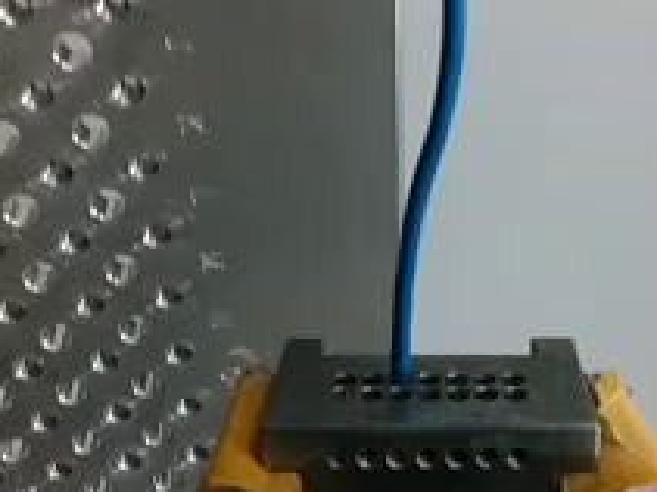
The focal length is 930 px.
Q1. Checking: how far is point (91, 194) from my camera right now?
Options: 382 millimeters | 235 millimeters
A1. 235 millimeters

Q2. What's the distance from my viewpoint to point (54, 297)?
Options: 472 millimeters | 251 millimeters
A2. 251 millimeters

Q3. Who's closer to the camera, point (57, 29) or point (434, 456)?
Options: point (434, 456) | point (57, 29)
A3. point (434, 456)

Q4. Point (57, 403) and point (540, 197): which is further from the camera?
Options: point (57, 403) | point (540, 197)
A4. point (540, 197)

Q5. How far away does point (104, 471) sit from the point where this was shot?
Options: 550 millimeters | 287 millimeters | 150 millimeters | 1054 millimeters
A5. 287 millimeters

